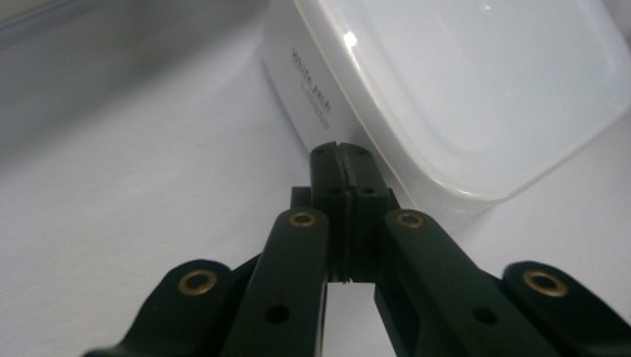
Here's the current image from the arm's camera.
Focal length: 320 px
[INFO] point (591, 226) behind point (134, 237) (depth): 7.7 cm
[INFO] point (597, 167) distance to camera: 20.6 cm
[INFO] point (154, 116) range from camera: 12.6 cm
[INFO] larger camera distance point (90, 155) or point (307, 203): point (90, 155)
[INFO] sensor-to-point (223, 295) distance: 5.8 cm
